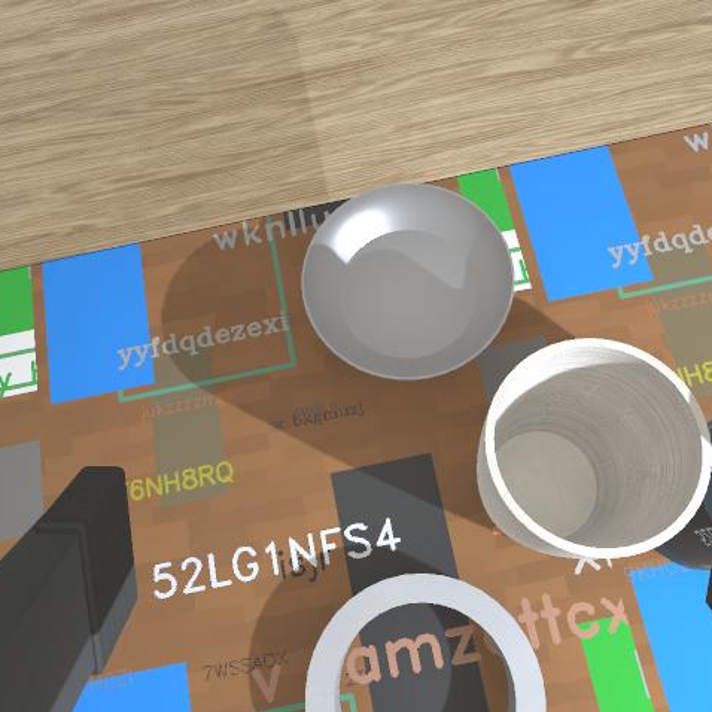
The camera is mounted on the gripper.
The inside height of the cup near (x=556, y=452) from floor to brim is 0.110 metres.
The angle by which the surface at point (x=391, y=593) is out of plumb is 90°.
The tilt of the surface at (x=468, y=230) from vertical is 44°.
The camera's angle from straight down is 18°.
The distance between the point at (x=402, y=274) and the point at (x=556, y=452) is 0.118 metres.
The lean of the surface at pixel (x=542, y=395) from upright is 4°.
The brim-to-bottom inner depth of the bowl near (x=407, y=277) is 0.020 metres.
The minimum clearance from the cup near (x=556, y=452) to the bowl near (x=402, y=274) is 0.033 metres.
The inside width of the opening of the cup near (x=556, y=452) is 0.067 metres.
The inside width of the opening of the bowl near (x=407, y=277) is 0.102 metres.
